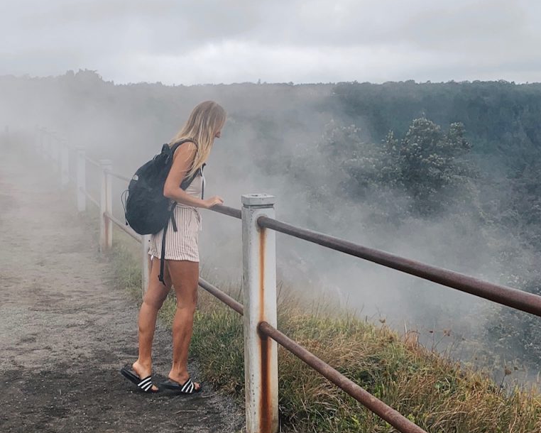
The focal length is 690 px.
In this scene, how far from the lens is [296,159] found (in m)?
30.9

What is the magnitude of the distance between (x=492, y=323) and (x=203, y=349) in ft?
61.7

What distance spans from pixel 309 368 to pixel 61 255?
237 inches

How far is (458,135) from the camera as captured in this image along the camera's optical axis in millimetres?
30525

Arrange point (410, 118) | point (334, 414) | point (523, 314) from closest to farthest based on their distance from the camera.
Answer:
point (334, 414)
point (523, 314)
point (410, 118)

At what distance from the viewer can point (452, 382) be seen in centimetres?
398

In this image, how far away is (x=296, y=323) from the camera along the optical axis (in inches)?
191

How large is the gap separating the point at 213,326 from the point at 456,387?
1.77 metres

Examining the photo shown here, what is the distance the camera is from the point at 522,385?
4.66m

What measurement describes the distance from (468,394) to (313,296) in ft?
15.2

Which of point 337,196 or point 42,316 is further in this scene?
point 337,196

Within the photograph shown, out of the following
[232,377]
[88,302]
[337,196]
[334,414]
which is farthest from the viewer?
[337,196]

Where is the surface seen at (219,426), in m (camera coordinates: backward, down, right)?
(-3.72, 1.13, -0.27)

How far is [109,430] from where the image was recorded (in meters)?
3.66

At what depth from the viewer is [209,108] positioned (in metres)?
3.79

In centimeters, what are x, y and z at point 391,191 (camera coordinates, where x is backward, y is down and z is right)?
(-3011, -109, 522)

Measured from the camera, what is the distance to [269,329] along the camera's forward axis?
3310 millimetres

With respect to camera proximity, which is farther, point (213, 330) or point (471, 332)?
point (471, 332)

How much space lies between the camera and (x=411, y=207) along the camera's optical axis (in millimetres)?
31230

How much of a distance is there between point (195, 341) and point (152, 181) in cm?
146

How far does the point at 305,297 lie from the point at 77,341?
8.90 feet

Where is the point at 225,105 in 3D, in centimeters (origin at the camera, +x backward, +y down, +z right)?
(-5076, -821, -333)

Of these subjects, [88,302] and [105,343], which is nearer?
[105,343]
